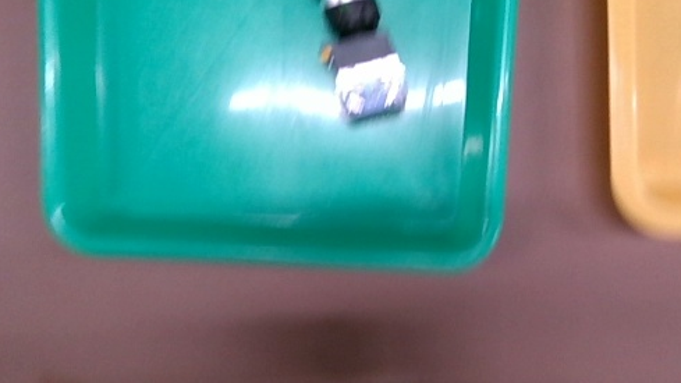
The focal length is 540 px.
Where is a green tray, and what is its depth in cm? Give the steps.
Position in the image: (268, 240)
Opposite edges: (41, 78), (511, 78)
Apparent span = 511 - 41 = 470 px
Actual span ≈ 25.2 cm
Distance = focal length × actual span / apparent span = 540 × 25.2 / 470 = 29.0 cm
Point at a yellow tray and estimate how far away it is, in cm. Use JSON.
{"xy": [673, 213], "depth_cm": 29.7}
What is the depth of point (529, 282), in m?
0.323
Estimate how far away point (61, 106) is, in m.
0.291
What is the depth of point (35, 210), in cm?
31.6
